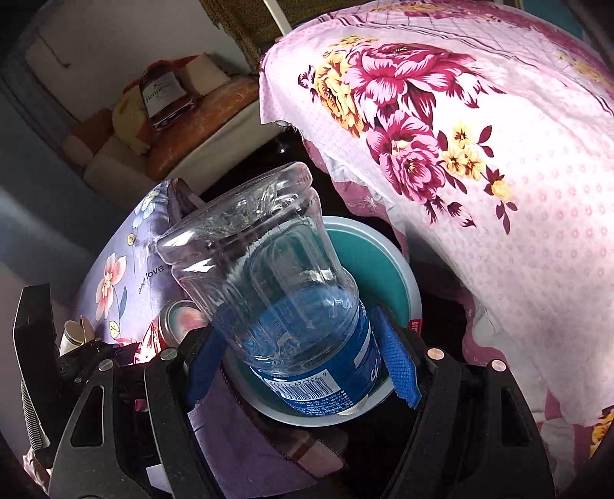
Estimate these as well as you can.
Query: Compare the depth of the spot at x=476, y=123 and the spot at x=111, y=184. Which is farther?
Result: The spot at x=111, y=184
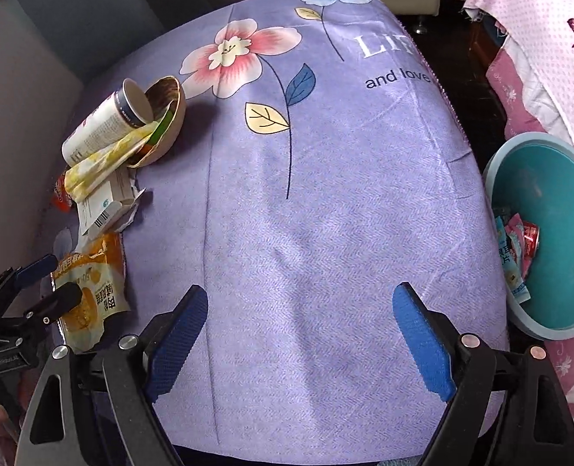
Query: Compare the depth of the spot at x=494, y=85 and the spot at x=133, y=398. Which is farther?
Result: The spot at x=494, y=85
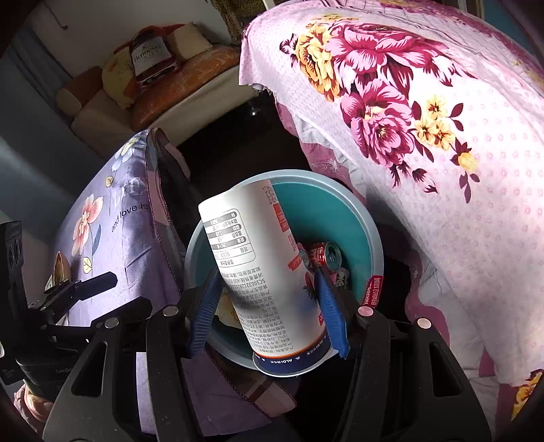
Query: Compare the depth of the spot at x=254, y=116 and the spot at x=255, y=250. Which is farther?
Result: The spot at x=254, y=116
